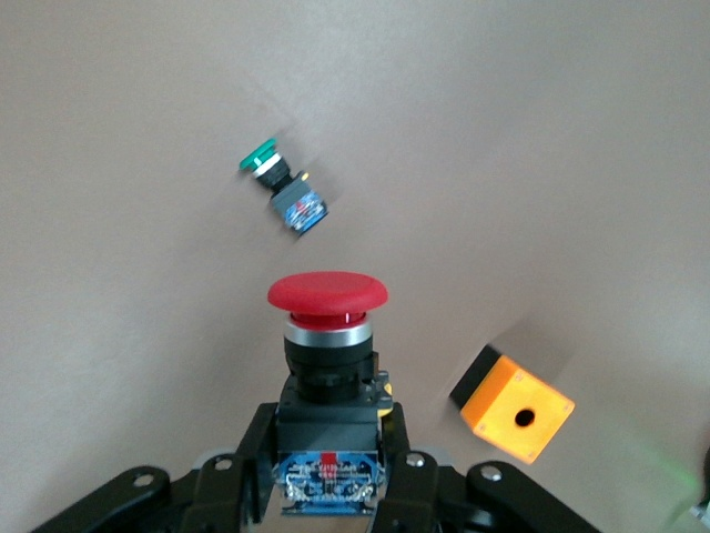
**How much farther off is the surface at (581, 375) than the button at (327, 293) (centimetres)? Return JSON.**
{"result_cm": 34.6}

